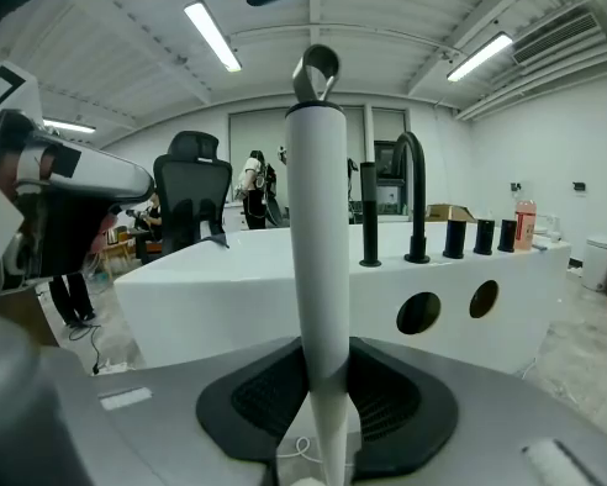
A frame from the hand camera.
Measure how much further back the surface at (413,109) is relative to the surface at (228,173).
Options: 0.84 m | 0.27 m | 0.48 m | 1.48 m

1.48 m

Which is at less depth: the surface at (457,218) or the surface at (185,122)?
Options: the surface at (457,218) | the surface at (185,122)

the surface at (457,218)

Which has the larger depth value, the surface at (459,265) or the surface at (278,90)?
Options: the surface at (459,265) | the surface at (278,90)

the surface at (278,90)

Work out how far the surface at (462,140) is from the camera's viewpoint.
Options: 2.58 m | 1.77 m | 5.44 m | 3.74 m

2.58 m

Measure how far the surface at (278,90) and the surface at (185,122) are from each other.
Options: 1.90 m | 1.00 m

1.90 m

